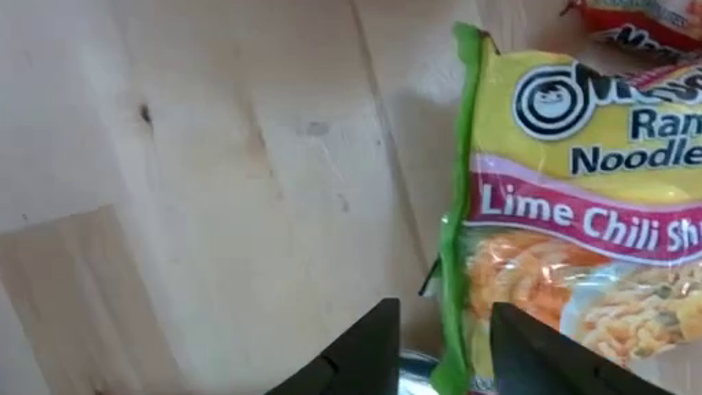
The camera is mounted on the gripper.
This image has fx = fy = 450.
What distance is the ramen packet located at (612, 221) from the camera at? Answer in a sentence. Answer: From the look of it, the ramen packet located at (612, 221) is 12.5 centimeters from the camera.
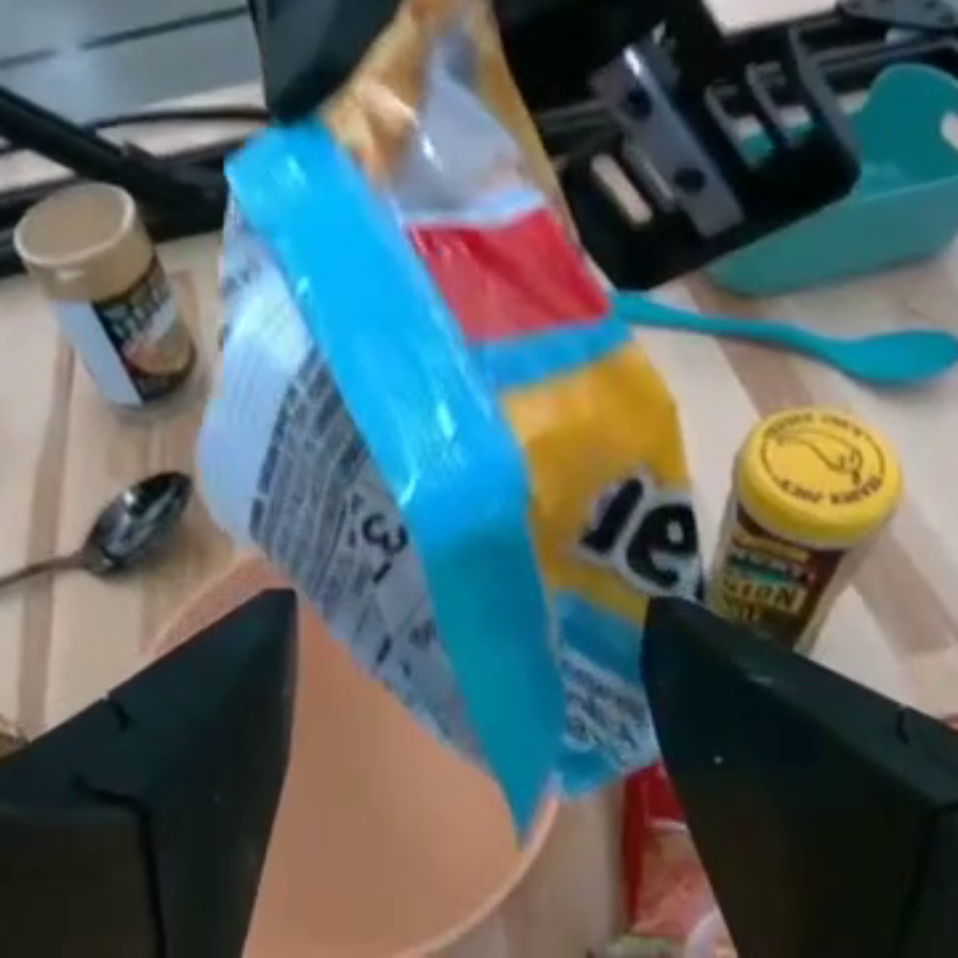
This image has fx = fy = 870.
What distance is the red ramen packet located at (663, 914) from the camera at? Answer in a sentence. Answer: From the look of it, the red ramen packet located at (663, 914) is 26.7 centimeters from the camera.
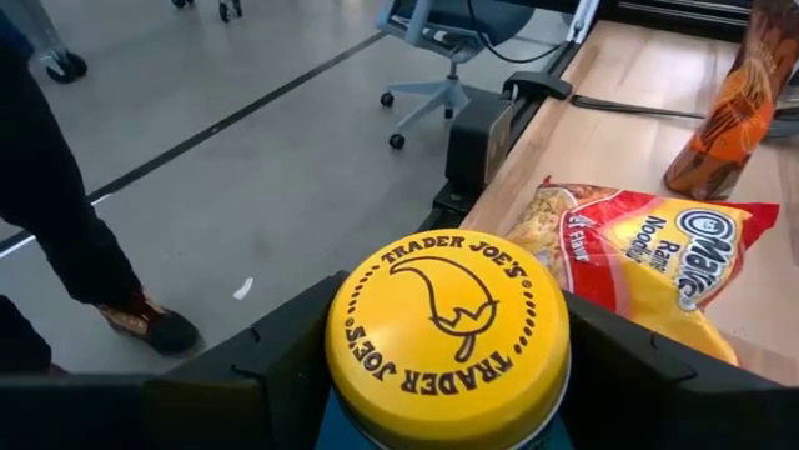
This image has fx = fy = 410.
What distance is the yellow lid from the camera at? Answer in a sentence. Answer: From the look of it, the yellow lid is 6.9 centimeters from the camera.
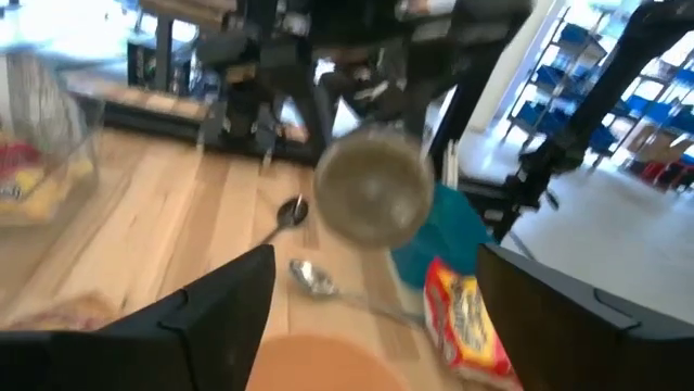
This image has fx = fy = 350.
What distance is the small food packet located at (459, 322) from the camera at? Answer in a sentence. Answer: From the look of it, the small food packet located at (459, 322) is 34.3 centimeters from the camera.
